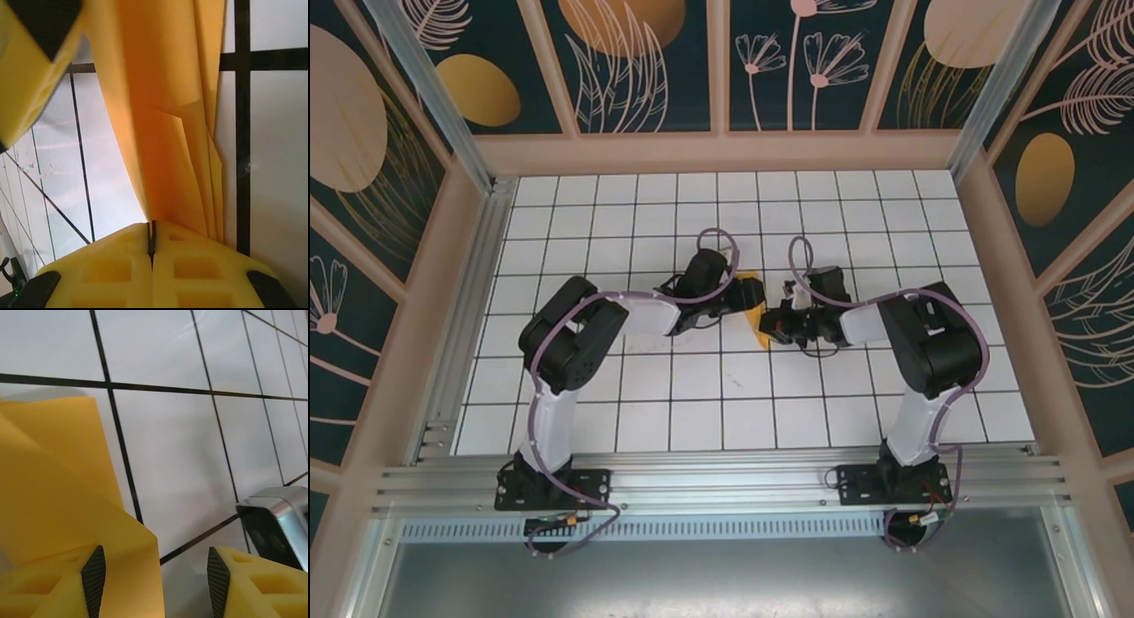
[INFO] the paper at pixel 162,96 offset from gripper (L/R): 0.002 m right
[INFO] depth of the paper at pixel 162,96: 0.080 m
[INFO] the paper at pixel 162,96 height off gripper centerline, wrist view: 0.044 m up
